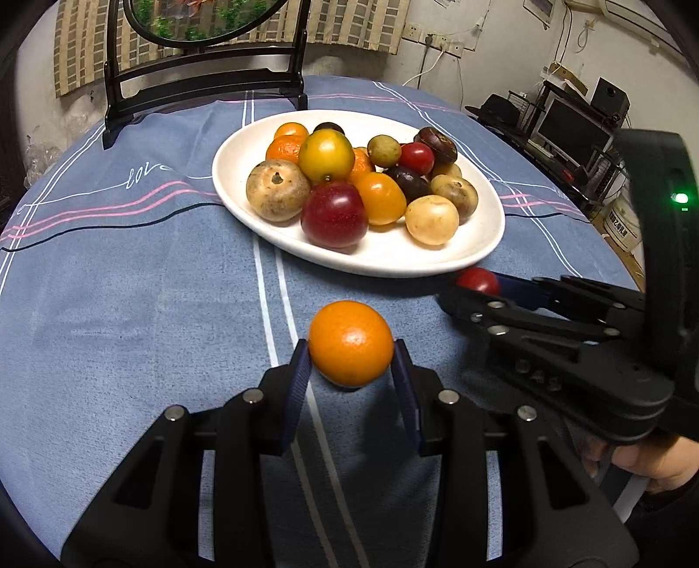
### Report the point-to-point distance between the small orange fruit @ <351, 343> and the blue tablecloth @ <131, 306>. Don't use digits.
One hundred thirty-five millimetres

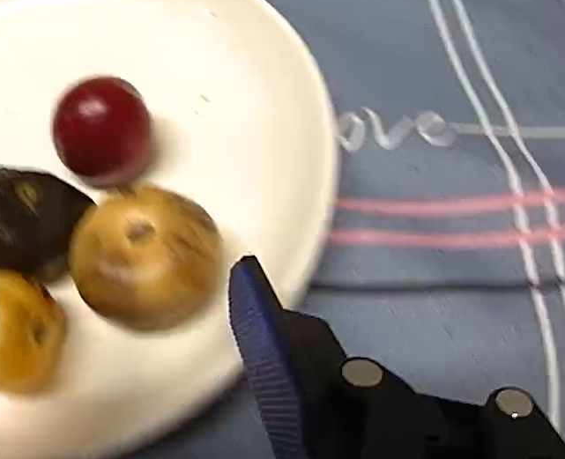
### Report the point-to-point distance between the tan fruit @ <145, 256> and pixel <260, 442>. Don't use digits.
Sixty-eight millimetres

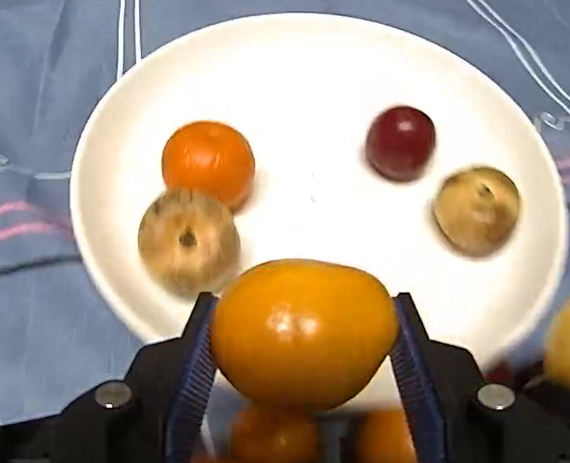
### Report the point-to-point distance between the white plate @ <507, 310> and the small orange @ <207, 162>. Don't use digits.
One hundred fifty-three millimetres

